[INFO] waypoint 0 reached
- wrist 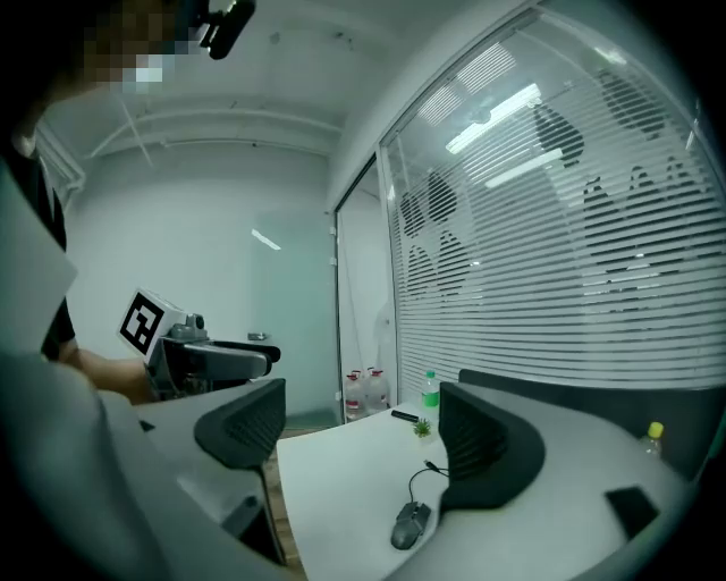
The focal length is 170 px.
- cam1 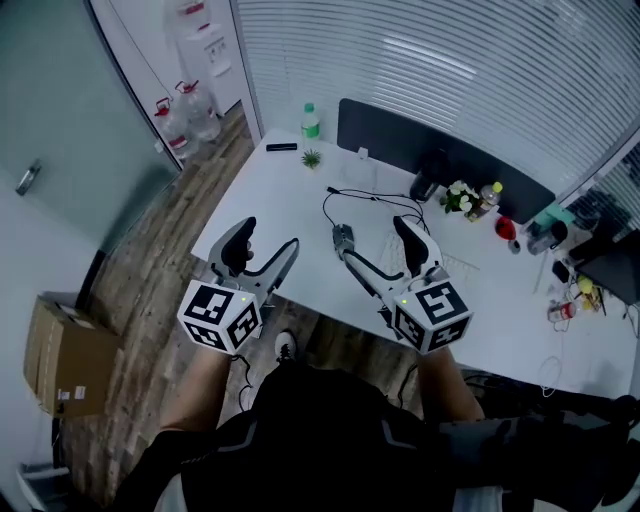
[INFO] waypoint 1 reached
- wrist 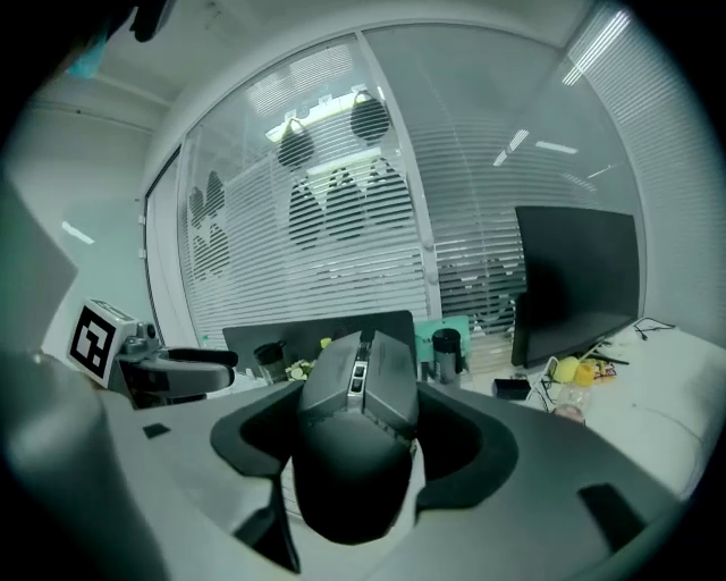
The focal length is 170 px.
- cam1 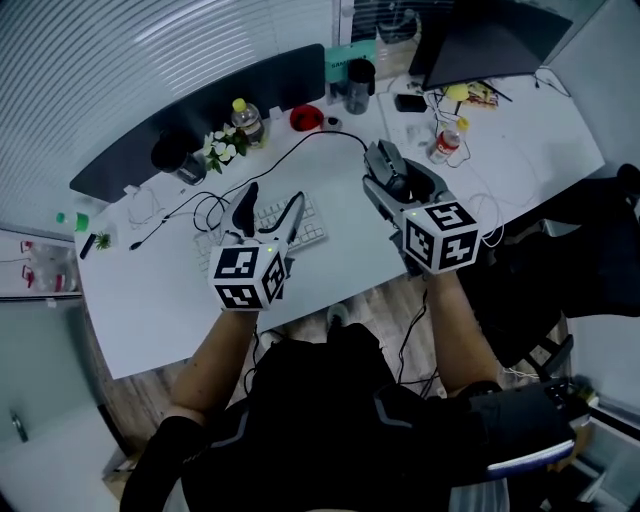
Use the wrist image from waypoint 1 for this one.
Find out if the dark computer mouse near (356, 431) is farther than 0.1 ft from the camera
Yes
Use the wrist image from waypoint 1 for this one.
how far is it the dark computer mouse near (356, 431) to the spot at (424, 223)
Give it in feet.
1.5
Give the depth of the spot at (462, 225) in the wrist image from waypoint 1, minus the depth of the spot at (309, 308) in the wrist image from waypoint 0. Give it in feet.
-3.8
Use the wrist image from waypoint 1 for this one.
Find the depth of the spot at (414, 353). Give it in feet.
1.5
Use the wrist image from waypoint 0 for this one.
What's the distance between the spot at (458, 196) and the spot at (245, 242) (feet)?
5.8
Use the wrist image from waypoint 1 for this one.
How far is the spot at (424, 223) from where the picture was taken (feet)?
1.4
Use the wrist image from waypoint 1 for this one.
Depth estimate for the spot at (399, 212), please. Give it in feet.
1.6
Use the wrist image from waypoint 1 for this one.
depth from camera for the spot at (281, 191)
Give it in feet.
1.8
